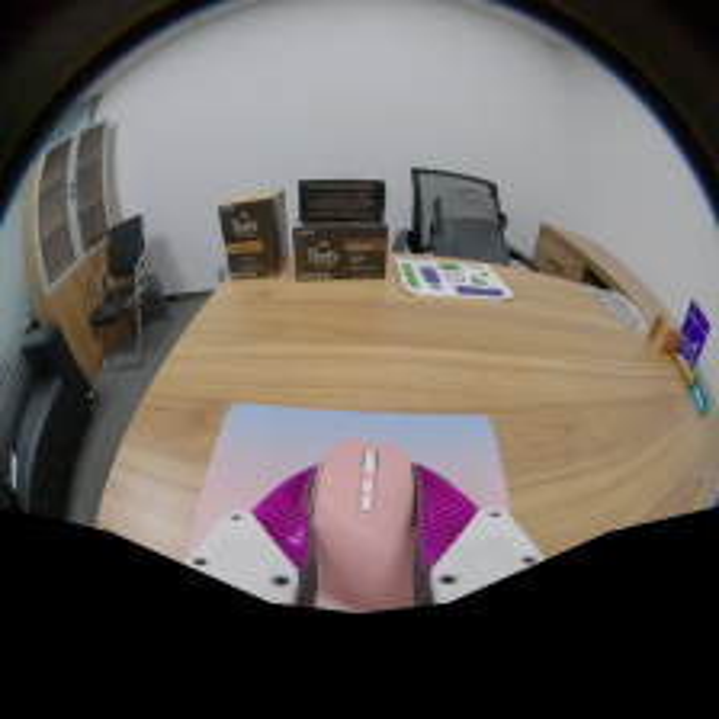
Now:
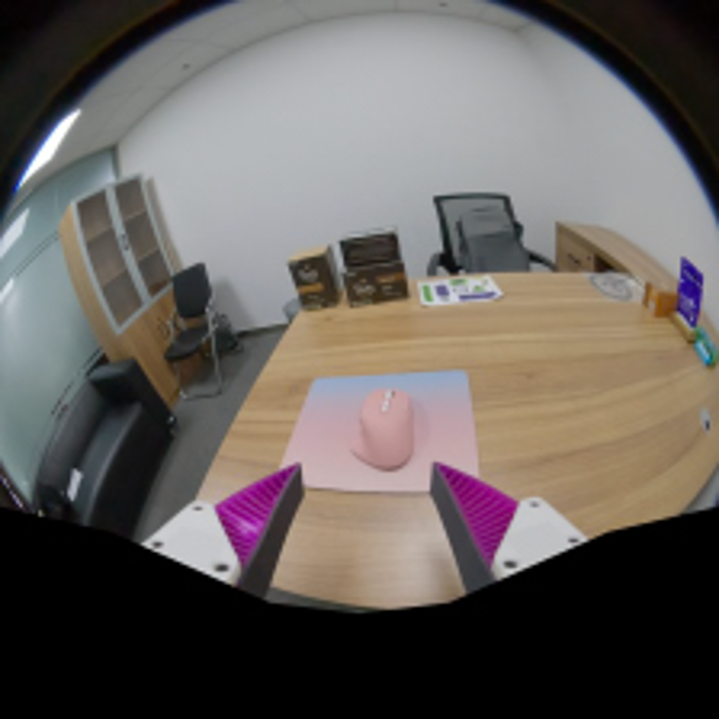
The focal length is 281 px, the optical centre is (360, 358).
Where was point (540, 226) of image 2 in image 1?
[518, 223]
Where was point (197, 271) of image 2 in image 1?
[134, 224]
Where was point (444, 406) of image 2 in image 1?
[463, 485]
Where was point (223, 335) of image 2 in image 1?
[151, 298]
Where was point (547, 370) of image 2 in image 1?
[585, 420]
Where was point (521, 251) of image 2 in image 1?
[502, 245]
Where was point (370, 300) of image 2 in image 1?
[328, 273]
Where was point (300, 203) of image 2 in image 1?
[256, 156]
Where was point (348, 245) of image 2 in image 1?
[310, 190]
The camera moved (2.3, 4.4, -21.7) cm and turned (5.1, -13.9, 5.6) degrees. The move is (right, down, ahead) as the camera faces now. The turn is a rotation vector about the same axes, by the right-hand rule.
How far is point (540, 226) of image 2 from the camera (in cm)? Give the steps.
Same point in image 1: (518, 223)
Lens distortion: too large to triangulate
Estimated depth ≈ 144.6 cm
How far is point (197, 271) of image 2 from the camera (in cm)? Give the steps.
Same point in image 1: (134, 224)
Lens distortion: too large to triangulate
Estimated depth ≈ 173.8 cm
